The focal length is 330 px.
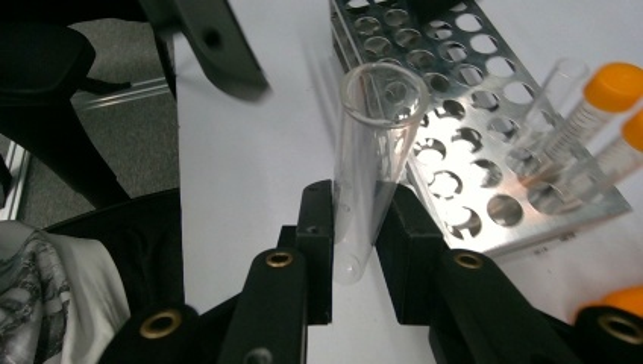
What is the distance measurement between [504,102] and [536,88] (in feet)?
0.081

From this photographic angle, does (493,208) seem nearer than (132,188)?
Yes

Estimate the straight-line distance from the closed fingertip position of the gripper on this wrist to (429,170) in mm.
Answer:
94

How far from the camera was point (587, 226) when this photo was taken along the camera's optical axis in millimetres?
182

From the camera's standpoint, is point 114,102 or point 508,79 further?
point 114,102

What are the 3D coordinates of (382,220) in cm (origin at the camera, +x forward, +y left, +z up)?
(8.7, -1.6, -1.0)

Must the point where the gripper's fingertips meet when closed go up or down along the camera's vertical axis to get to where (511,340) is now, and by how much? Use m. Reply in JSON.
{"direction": "down", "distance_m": 0.017}

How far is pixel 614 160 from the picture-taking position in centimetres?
15.0

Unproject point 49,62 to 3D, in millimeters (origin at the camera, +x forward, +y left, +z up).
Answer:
(305, 254, 111)

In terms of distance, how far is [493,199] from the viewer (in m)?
0.179

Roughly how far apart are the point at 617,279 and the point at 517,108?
0.456ft

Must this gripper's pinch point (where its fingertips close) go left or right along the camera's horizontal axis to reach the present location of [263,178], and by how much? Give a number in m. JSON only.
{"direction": "left", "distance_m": 0.058}

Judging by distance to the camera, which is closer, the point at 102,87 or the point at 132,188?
the point at 132,188

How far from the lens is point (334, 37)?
314 millimetres

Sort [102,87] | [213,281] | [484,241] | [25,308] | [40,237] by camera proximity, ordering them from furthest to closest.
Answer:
[102,87] > [40,237] > [25,308] > [213,281] > [484,241]

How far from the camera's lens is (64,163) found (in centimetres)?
43.1

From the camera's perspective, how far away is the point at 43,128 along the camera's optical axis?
373mm

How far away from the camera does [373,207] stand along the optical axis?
0.077m

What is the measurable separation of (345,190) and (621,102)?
0.472 ft

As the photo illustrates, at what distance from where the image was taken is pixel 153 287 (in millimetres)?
355

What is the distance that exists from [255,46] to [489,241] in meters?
0.299

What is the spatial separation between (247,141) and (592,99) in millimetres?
242

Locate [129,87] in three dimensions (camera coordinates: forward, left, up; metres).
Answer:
(1.232, 0.720, 0.356)

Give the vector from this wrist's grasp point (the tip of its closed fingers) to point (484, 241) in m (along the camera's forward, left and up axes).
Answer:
(0.056, -0.075, -0.024)

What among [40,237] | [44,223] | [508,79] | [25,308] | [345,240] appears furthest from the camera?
[44,223]

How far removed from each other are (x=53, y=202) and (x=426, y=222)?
1.337 metres

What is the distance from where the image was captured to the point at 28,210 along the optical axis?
1064 millimetres
